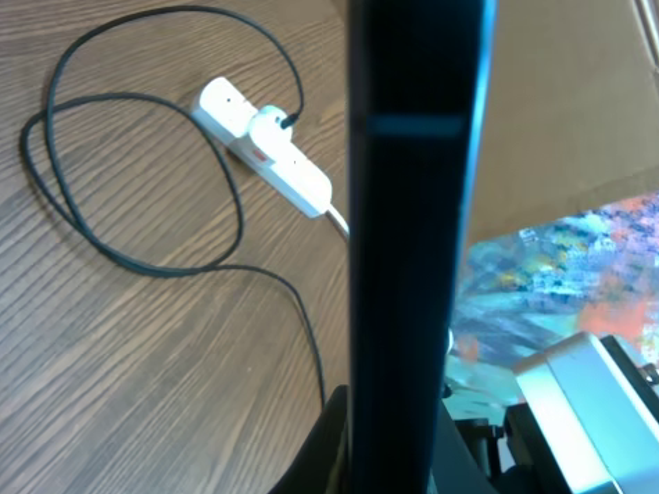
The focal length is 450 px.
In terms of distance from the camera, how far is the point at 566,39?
0.717 meters

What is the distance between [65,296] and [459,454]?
1.236 ft

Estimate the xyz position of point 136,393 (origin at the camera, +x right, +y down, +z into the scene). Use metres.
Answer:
(-0.159, 0.122, 0.386)

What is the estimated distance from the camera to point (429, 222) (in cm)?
4.5

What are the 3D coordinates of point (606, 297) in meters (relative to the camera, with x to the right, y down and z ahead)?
(0.633, 0.116, 0.974)

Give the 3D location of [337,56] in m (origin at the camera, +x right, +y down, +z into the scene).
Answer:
(0.016, -0.330, 0.780)

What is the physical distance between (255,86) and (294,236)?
205 millimetres

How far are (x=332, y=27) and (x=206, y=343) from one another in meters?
0.602

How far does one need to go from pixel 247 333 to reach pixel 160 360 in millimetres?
99

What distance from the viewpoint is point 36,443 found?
330 millimetres

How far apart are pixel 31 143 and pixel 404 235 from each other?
423 millimetres

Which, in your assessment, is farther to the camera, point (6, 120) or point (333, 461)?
point (6, 120)

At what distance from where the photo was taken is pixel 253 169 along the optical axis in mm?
554

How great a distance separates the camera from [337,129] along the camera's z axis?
28.25 inches

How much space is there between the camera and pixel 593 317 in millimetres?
1017

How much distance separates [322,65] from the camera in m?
0.734

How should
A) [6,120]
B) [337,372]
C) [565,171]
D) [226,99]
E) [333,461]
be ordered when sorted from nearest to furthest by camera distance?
[333,461] → [6,120] → [226,99] → [337,372] → [565,171]

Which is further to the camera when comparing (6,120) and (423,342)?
(6,120)

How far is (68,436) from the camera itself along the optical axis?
344 mm

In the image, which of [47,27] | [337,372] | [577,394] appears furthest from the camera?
[337,372]

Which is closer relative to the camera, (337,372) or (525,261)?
(337,372)

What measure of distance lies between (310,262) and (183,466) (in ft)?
0.897

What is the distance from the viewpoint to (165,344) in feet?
1.368
